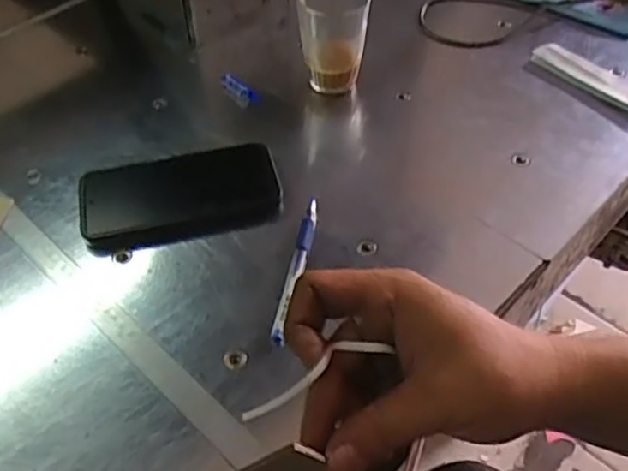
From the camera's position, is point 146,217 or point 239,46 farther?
point 239,46

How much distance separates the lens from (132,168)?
1.849 ft

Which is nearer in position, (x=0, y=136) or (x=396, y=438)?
(x=396, y=438)

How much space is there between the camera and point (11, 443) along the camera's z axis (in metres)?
0.420

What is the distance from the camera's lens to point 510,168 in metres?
0.577

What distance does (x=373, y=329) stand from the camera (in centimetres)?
32.2

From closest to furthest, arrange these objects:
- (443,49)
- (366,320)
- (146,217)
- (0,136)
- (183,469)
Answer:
(366,320) → (183,469) → (146,217) → (0,136) → (443,49)

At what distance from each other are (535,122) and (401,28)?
189 mm

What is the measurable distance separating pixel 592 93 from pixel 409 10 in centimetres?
22.8

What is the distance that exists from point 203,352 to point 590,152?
380 millimetres

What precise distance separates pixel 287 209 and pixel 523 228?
191mm

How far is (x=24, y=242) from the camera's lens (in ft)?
1.731

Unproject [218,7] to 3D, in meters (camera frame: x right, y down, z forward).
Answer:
(-0.099, -0.237, 0.686)

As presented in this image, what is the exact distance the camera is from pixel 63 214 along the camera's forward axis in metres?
0.544

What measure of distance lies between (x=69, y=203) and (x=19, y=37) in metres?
0.296

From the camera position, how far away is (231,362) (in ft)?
1.511

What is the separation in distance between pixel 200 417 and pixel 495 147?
0.347 meters

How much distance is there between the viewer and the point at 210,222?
21.18 inches

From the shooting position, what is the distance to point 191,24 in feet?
2.222

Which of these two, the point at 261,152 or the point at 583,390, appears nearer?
the point at 583,390

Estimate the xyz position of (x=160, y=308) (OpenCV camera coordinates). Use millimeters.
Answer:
(-113, 54, 486)

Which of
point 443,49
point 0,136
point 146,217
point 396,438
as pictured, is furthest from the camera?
point 443,49

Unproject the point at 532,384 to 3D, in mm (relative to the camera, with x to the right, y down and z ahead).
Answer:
(99, 68, 300)
